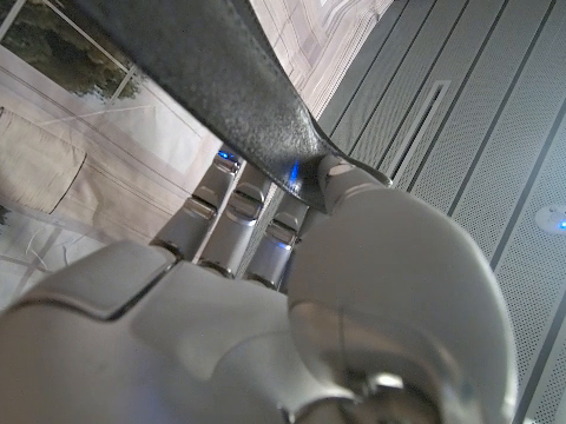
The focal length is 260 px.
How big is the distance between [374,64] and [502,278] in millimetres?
1424

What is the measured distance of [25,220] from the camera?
1.289ft

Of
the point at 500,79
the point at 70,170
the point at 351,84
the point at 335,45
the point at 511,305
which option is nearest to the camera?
the point at 70,170

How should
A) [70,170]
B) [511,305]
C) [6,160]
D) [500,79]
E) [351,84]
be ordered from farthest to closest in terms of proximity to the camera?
[351,84] → [500,79] → [511,305] → [70,170] → [6,160]

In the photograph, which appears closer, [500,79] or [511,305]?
[511,305]

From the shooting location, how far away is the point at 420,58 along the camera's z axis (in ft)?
5.51

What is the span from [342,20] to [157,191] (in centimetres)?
67.8

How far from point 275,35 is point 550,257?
1152mm

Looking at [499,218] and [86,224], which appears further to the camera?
[499,218]

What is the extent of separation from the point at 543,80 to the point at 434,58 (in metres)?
0.53

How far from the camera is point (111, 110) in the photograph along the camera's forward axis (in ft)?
1.32

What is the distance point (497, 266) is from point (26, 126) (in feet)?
4.57

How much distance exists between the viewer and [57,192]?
1.322 feet

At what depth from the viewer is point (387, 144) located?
4.972ft

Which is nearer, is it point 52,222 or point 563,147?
point 52,222

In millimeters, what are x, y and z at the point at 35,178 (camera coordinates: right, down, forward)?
(-380, -47, 378)

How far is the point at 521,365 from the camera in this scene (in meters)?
0.90

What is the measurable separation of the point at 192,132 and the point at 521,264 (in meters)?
1.21

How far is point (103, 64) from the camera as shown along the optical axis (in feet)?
1.23

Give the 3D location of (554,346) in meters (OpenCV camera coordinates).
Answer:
(0.859, 0.399, 0.884)

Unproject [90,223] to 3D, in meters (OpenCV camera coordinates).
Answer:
(-0.349, 0.019, 0.450)

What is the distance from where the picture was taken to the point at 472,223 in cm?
114.9

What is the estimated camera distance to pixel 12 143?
34.7 cm
